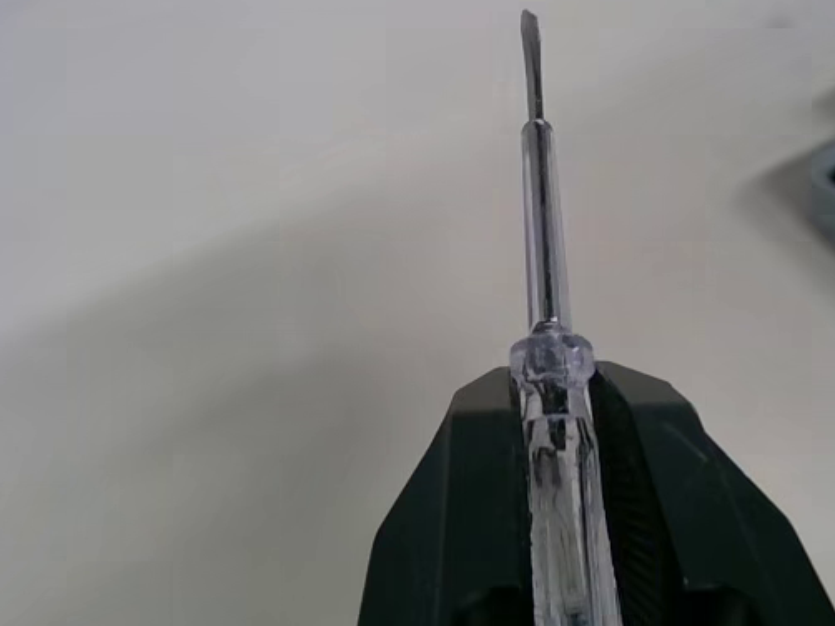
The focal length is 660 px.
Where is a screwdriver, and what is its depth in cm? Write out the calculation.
Pixel: (564, 375)
Opposite edges: (511, 371), (594, 364)
Apparent size = √((594 - 511)² + (371 - 364)²) = 83 px
Actual size ≈ 1.2 cm
Depth = focal length · actual size / apparent size = 660 · 1.2 / 83 = 9.5 cm
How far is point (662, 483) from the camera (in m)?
0.066
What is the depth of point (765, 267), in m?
0.244
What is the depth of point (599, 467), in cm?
8.3
